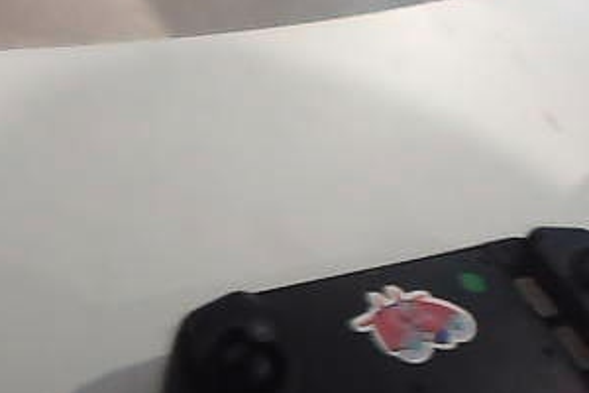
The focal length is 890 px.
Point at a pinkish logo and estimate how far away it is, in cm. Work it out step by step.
Location: (411, 323)
Edge pixels: (369, 306), (457, 344)
Size in the image = sqrt((457 - 369)^2 + (344 - 306)^2) = 96 px
Physical size ≈ 3.7 cm
Distance from the camera = focal length * physical size / size in the image = 890 * 3.7 / 96 = 34.3 cm
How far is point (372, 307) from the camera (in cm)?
34.1
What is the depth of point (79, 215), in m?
0.374
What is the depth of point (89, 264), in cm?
35.9
